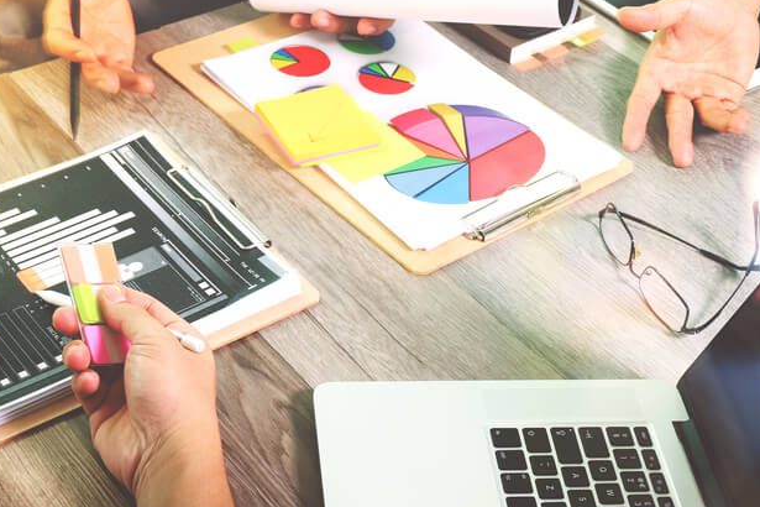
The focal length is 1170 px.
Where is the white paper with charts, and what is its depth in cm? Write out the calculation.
Position in the image: (433, 125)
Opposite edges: (214, 58), (603, 173)
Apparent size = sqrt((603 - 214)^2 + (173 - 58)^2) = 406 px
Physical size: about 26.0 cm
Distance from the camera = focal length * physical size / apparent size = 1170 * 26.0 / 406 = 74.9 cm
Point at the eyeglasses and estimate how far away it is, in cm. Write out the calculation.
Position in the image: (658, 281)
Opposite edges: (601, 235), (732, 302)
Apparent size = sqrt((732 - 601)^2 + (302 - 235)^2) = 147 px
Physical size: about 8.5 cm
Distance from the camera = focal length * physical size / apparent size = 1170 * 8.5 / 147 = 67.7 cm
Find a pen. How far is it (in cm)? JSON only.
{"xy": [74, 66], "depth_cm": 79.7}
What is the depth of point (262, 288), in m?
0.647
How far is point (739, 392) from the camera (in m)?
0.577
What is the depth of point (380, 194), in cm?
71.3
